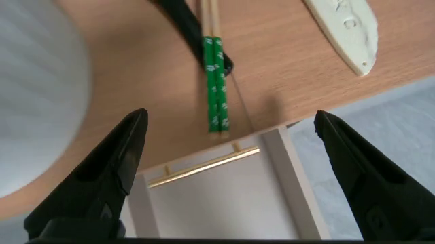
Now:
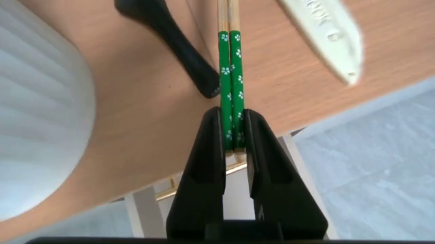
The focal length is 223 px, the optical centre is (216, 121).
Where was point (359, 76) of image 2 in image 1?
[372, 66]
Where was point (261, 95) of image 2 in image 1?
[270, 81]
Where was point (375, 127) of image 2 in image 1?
[364, 124]
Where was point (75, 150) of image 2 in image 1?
[64, 130]
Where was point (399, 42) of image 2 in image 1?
[414, 34]
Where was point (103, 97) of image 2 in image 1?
[98, 73]
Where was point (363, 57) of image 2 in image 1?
[377, 48]
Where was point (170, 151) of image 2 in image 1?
[171, 136]
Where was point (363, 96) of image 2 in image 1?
[375, 88]
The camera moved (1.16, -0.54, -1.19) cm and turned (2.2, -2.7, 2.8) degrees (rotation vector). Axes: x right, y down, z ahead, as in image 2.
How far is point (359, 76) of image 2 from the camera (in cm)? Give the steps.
Same point in image 1: (372, 66)
Lens distortion: small
Corrected for the turn = (372, 66) rotated by (-2.2, 2.7, -2.8) degrees = (384, 65)
Shift in x = 384 - 359 = 25 px
Pixels from centre = 384 - 216 = 168 px
Depth = (focal length * move right - pixels from centre * move ahead) / shift = (223 * 1.16 - 168 * (-1.19)) / 25 = (258.68 - (-199.92)) / 25 = 458.6 / 25 = 18.3 cm
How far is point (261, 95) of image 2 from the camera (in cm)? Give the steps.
Same point in image 1: (270, 81)
Lens distortion: small
Corrected for the turn = (270, 81) rotated by (-2.2, 2.7, -2.8) degrees = (279, 86)
Shift in x = 279 - 261 = 18 px
Pixels from centre = 279 - 216 = 63 px
Depth = (focal length * move right - pixels from centre * move ahead) / shift = (223 * 1.16 - 63 * (-1.19)) / 18 = (258.68 - (-74.97)) / 18 = 333.65 / 18 = 18.5 cm
